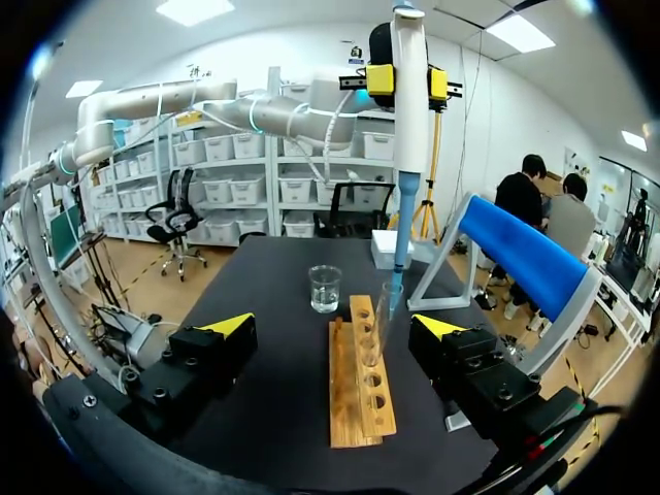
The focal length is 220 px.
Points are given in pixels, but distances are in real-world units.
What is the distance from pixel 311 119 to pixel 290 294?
15.07 inches

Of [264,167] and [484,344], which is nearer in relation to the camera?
[484,344]

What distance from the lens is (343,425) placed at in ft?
0.701

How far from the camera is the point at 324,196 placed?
1836 millimetres

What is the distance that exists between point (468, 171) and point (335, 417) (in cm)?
275.5

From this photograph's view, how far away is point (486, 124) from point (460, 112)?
0.417 metres

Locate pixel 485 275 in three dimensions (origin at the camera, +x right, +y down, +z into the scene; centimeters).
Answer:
(157.7, 35.7, 186.3)

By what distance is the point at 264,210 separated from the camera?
2211 millimetres

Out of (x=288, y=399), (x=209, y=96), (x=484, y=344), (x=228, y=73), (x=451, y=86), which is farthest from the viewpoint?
(x=228, y=73)

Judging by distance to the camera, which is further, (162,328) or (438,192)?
(438,192)

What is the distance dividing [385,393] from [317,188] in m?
1.836

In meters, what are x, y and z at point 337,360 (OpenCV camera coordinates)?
(0.006, 0.195, 0.321)

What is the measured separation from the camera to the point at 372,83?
0.440 ft

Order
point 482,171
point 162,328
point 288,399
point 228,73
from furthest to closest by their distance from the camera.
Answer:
point 482,171
point 228,73
point 162,328
point 288,399

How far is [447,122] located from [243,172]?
7.665 ft

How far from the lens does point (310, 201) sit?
191.3 centimetres

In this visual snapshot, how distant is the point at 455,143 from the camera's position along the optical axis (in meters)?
2.035

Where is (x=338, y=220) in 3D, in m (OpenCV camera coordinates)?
(0.033, -0.163, 1.641)

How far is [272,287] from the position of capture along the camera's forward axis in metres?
0.509

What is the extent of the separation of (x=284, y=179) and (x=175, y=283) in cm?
137.7

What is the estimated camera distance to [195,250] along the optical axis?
6.944 ft

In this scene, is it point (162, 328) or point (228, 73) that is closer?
point (162, 328)

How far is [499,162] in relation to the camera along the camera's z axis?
2.077 meters
